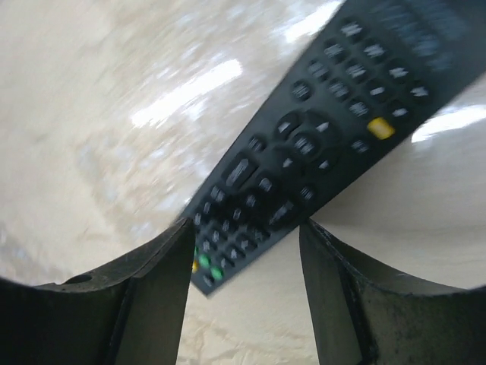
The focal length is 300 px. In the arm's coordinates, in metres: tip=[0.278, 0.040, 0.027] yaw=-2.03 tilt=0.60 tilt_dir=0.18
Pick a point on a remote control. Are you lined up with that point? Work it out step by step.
Remote control: at (389, 61)
Going straight down, the gripper lands at: (246, 223)
Gap right in the image ≈ 0.053 m
Gap up in the image ≈ 0.075 m
Image right, in the arm's axes = (cos(yaw), sin(yaw)) = (cos(-2.03), sin(-2.03)) = (-0.443, -0.896)
Image up, in the arm's axes = (-sin(yaw), cos(yaw)) = (0.896, -0.443)
Move = gap right × image right + gap up × image up = 0.053 × (-0.443, -0.896) + 0.075 × (0.896, -0.443) = (0.044, -0.081) m
New position = tip + move = (0.278, 0.040) + (0.044, -0.081) = (0.322, -0.041) m
Length of the move = √(0.044² + (-0.081)²) = 0.092 m
Lined up (within 0.02 m)? 0.092 ≥ 0.02, so no
